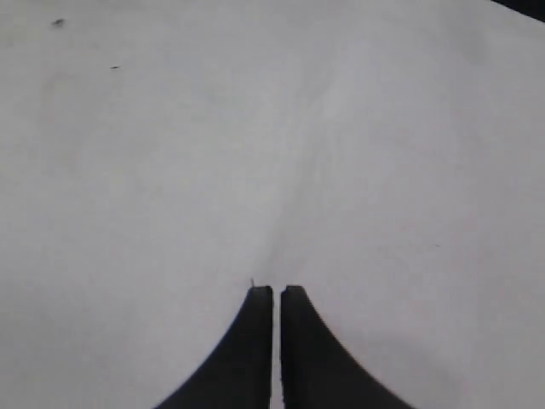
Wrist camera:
nearer item, the surface at <519, 22> vs the surface at <301, 230>: The surface at <301, 230>
nearer item, the surface at <521, 68> vs the surface at <378, 231>: The surface at <378, 231>
nearer item, the surface at <311, 365> vs the surface at <260, 206>: The surface at <311, 365>
d(the surface at <301, 230>, the surface at <378, 231>): 5.1 centimeters
the surface at <168, 249> depth: 22.1 centimeters
the surface at <311, 365>–the surface at <260, 206> distance: 18.0 centimeters
